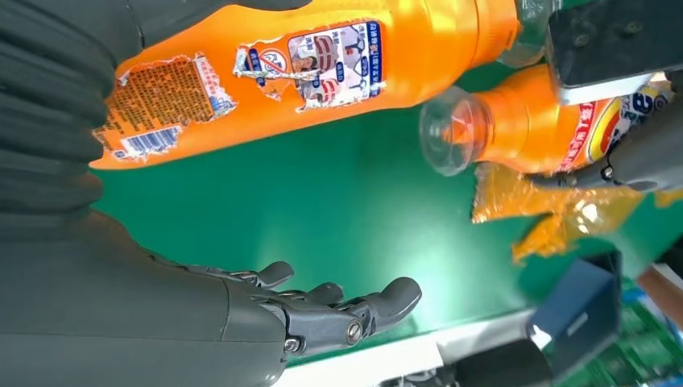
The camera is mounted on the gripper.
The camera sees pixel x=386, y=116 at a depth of 27.4cm.
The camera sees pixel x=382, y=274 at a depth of 42.9cm.
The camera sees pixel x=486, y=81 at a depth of 27.4cm.
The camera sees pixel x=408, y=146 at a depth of 29.8cm.
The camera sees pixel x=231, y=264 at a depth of 36.8cm.
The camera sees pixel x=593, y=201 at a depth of 38.6cm.
